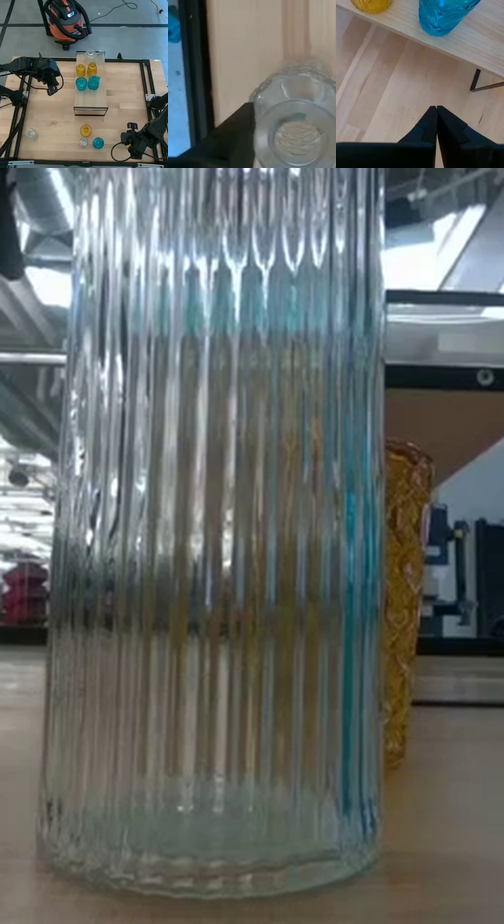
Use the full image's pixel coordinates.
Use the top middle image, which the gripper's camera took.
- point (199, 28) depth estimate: 23.0 centimetres.
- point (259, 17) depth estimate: 21.6 centimetres.
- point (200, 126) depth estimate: 25.1 centimetres.
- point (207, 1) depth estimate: 22.9 centimetres.
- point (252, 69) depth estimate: 22.8 centimetres.
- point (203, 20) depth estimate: 23.2 centimetres.
